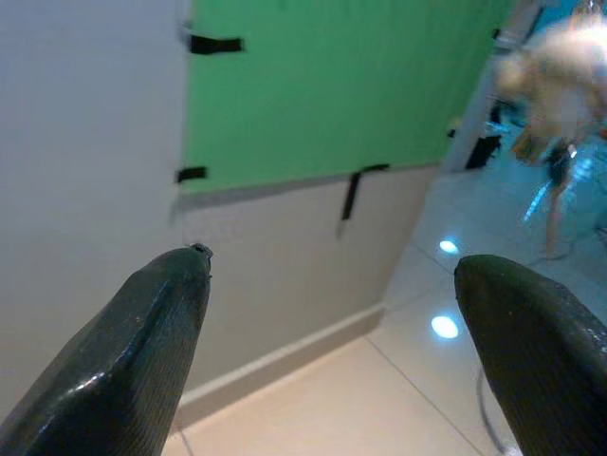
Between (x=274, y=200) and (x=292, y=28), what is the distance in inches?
9.23

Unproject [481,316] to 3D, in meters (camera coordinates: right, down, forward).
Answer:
(0.040, 0.020, 0.088)

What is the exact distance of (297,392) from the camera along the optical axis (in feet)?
2.794

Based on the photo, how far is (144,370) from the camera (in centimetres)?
6.2

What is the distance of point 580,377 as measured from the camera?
0.197 ft

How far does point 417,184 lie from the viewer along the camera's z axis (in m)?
0.813

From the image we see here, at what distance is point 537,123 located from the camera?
0.494 ft

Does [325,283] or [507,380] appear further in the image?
[325,283]

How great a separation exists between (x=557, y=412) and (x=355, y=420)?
0.852 m

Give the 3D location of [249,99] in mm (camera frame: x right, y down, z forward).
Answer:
(-67, -152, 450)

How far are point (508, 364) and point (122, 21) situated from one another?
39.5cm

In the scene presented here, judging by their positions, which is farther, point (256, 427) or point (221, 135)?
point (256, 427)

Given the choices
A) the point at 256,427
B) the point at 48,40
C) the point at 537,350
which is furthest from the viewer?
the point at 256,427

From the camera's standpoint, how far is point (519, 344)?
7.4cm

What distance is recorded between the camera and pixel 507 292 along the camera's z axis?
79 mm

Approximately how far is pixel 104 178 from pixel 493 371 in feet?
1.388

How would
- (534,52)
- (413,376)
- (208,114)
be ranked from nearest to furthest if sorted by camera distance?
(534,52), (208,114), (413,376)

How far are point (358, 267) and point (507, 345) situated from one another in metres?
0.776

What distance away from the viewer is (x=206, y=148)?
0.454m

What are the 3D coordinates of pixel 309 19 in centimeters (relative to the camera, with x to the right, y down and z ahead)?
(0.2, -23.9, 43.6)

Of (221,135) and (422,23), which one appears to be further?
(422,23)

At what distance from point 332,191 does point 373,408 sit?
511mm

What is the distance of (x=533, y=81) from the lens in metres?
0.149
